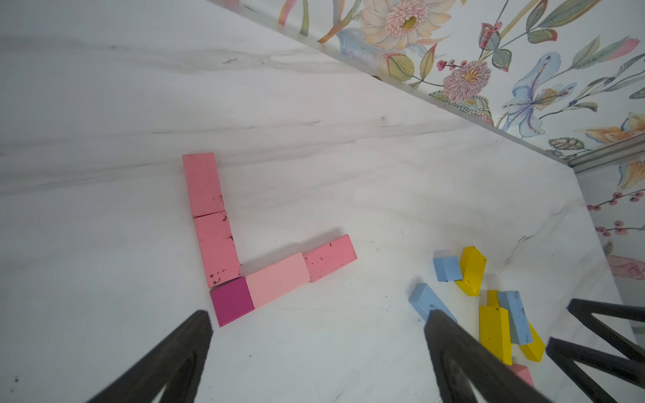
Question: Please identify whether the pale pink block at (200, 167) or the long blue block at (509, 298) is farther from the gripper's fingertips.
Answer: the long blue block

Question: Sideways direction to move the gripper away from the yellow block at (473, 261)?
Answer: left

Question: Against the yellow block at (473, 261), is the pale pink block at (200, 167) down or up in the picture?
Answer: up

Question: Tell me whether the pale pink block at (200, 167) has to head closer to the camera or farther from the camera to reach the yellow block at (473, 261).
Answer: farther

